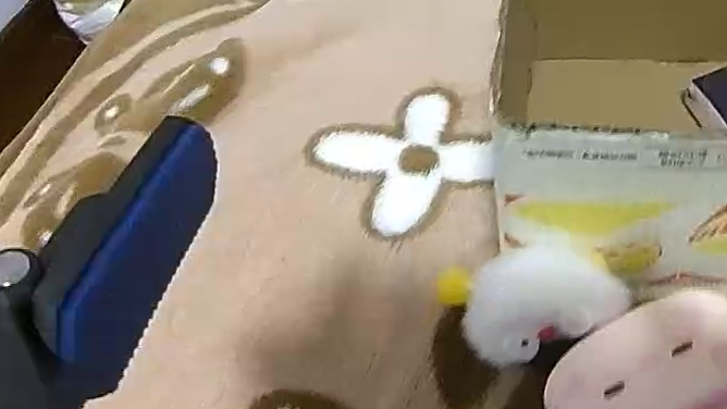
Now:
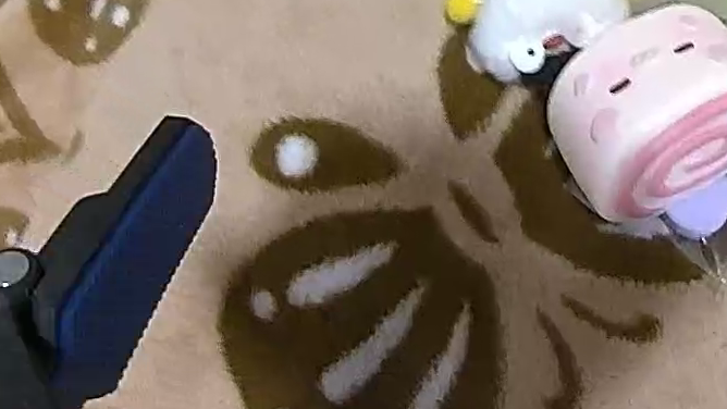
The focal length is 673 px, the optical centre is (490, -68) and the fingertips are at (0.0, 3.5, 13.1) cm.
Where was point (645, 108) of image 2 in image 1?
out of view
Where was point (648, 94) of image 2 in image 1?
[643, 396]
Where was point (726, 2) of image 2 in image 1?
out of view
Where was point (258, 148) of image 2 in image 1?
out of view
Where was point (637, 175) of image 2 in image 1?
out of view
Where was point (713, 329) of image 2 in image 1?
out of view
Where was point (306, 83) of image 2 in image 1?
[298, 353]
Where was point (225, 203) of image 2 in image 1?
out of view
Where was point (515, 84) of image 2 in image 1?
[509, 369]
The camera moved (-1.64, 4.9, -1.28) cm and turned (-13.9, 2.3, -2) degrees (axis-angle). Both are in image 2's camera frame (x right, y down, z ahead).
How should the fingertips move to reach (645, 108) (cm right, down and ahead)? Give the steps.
Match in image 1: out of view, so can't triangulate
Depth ≈ 20.9 cm
Right of the camera ≈ 5.0 cm
Down from the camera ≈ 5.7 cm
From the fingertips = (right, down, depth) − fingertips = (5.0, 5.7, 20.9) − (0.0, 3.5, 13.1) = (5.0, 2.2, 7.8) cm
Would closing now pinch that exact spot? no
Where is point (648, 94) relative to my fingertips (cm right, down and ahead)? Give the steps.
Match in image 1: (643, 396)
Lens distortion: too large to triangulate
Depth ≈ 21.3 cm
Right of the camera ≈ 5.2 cm
Down from the camera ≈ 5.3 cm
From the fingertips = (right, down, depth) − fingertips = (5.2, 5.3, 21.3) − (0.0, 3.5, 13.1) = (5.2, 1.8, 8.2) cm
Would closing now pinch that exact spot? no
